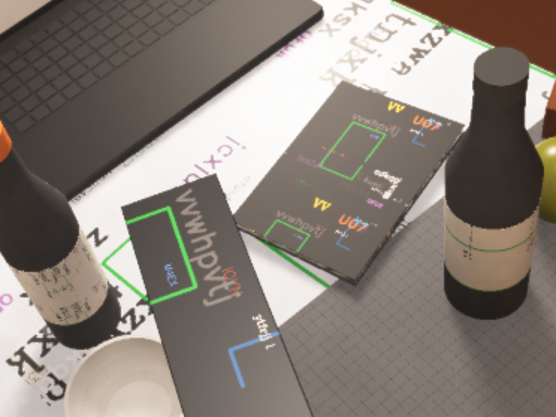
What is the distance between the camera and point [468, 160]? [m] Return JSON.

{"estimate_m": 0.595}

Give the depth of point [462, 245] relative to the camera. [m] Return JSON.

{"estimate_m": 0.649}

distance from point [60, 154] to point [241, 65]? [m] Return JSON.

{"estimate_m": 0.190}

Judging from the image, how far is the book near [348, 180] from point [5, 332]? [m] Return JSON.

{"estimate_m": 0.312}

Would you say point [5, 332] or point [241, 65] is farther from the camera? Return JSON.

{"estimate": "point [241, 65]"}

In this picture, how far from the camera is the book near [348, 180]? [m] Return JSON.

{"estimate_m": 0.794}

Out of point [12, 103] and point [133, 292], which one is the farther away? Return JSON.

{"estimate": "point [12, 103]"}

